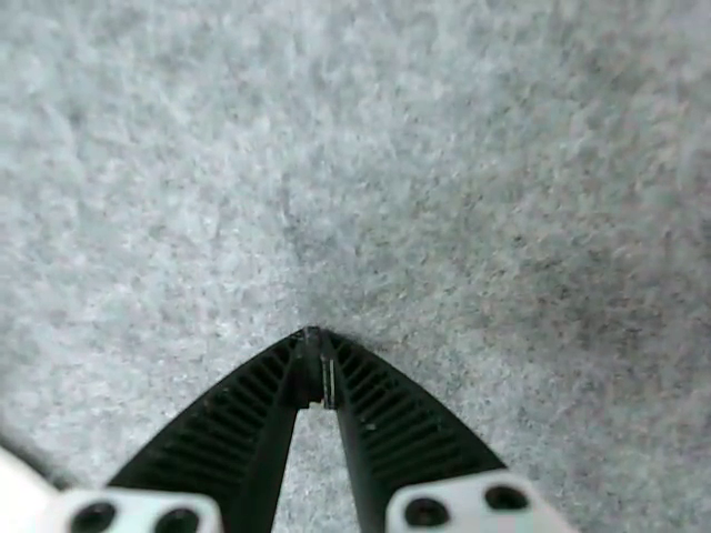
Q1. How far from the camera would you say the grey cover at 444,167 is? Write numbers in words.
A1. eleven centimetres

Q2. The surface at 527,302 to the grey cover at 444,167, how far? Write numbers in words.
A2. four centimetres

Q3. Distance, the surface at 438,508 to the surface at 91,372? Write numbers in words.
A3. ten centimetres

Q4. Which is farther out, the surface at 668,272 or the surface at 438,508?
A4. the surface at 668,272

Q5. So how far away from us is the surface at 91,372 in this picture? Write numbers in words.
A5. thirteen centimetres

Q6. From the viewpoint of this shot, is the surface at 527,302 under 6 centimetres away? Answer yes or no.
A6. no

Q7. Compute the depth of the surface at 410,201 in camera coordinates. Write numbers in words.
A7. twelve centimetres

Q8. How far off is the surface at 320,249 from whoever took this picture? Write numbers in words.
A8. twelve centimetres

